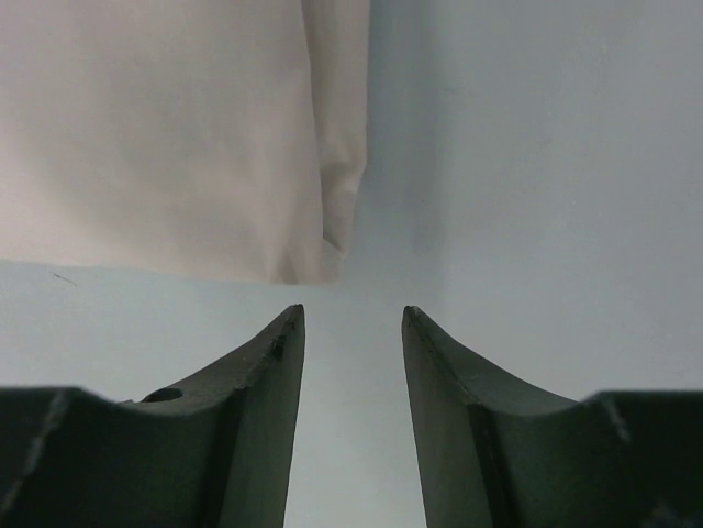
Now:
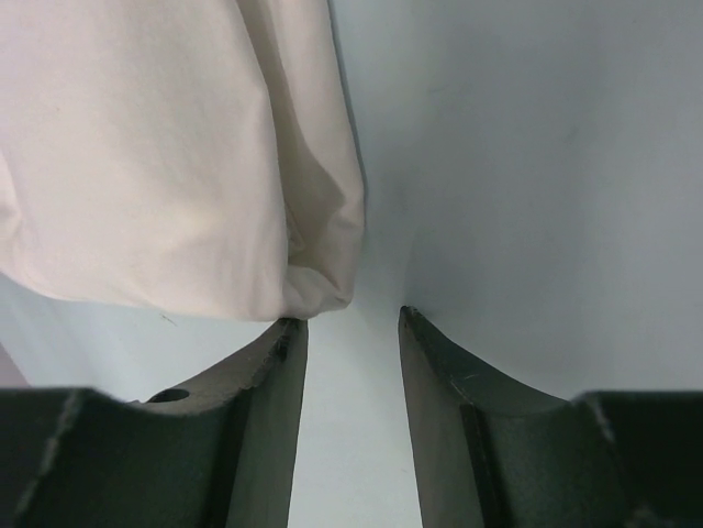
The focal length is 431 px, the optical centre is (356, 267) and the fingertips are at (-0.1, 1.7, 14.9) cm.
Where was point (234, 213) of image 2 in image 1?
[267, 176]
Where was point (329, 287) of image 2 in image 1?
[334, 253]
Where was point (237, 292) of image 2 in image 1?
[266, 255]
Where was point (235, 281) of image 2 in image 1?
[263, 244]
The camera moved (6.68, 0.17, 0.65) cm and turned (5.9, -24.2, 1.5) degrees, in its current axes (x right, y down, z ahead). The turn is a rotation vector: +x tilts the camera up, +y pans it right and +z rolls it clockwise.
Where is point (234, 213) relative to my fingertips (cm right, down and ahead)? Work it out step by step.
Same point in image 1: (267, 176)
Lens distortion: small
Corrected for the turn = (267, 176) rotated by (-5.9, 24.2, -1.5) degrees = (450, 222)
Parallax in x = 450 − 234 = 216 px
Pixels from centre = 450 − 356 = 94 px
Depth = (focal length × move right − pixels from centre × move ahead) ÷ parallax = (431 × 6.68 − 94 × 0.65) ÷ 216 = (2879.08 − 61.1) ÷ 216 = 2817.98 ÷ 216 = 13.0 cm
Right of the camera = (x − centre x) × depth ÷ focal length = (234 − 356) × 13.0 ÷ 431 = -3.7 cm
Down from the camera = (y − centre y) × depth ÷ focal length = (213 − 267) × 13.0 ÷ 431 = -1.6 cm
Offset = (right, down, depth) − fingertips = (-3.7, -1.6, 13.0) − (-0.1, 1.7, 14.9) = (-3.6, -3.3, -1.9) cm
Would the fingertips close on that exact spot? no
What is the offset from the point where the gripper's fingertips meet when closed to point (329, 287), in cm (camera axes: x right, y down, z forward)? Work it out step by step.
Same point in image 1: (334, 253)
Lens distortion: small
Corrected for the turn = (334, 253) rotated by (-5.9, 24.2, -1.5) degrees = (524, 297)
Parallax in x = 524 − 329 = 195 px
Pixels from centre = 524 − 356 = 168 px
Depth = (focal length × move right − pixels from centre × move ahead) ÷ parallax = (431 × 6.68 − 168 × 0.65) ÷ 195 = (2879.08 − 109.2) ÷ 195 = 2769.88 ÷ 195 = 14.2 cm
Right of the camera = (x − centre x) × depth ÷ focal length = (329 − 356) × 14.2 ÷ 431 = -0.9 cm
Down from the camera = (y − centre y) × depth ÷ focal length = (287 − 267) × 14.2 ÷ 431 = 0.7 cm
Offset = (right, down, depth) − fingertips = (-0.9, 0.7, 14.2) − (-0.1, 1.7, 14.9) = (-0.8, -1.0, -0.7) cm
Would the fingertips close on that exact spot? maybe
